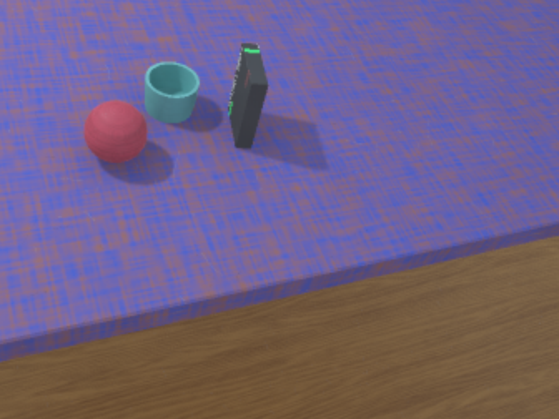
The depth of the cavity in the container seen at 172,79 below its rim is 29 mm.
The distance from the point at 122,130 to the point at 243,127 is 118 mm.
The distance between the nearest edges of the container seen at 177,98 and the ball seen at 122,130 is 31 mm.
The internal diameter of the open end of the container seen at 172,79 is 45 mm.
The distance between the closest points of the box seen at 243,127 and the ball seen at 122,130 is 87 mm.
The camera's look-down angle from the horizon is 49 deg.
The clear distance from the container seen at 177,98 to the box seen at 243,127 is 34 mm.
